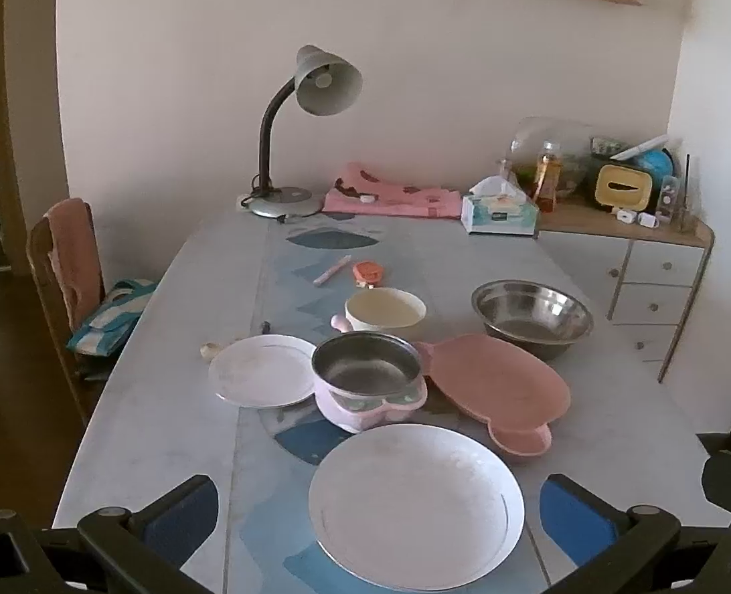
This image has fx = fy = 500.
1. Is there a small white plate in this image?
yes
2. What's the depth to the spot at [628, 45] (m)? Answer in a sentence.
The depth of the spot at [628, 45] is 1.266 m.
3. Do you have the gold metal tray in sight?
no
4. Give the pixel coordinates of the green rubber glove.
I'd need a view that shows the green rubber glove, and this one doesn't.
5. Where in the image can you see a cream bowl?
[385, 309]
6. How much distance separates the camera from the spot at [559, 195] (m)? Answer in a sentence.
The z-distance from the camera to the spot at [559, 195] is 1.359 m.
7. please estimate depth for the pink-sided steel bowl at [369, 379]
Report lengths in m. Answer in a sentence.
In camera coordinates, the pink-sided steel bowl at [369, 379] has a depth of 0.608 m.
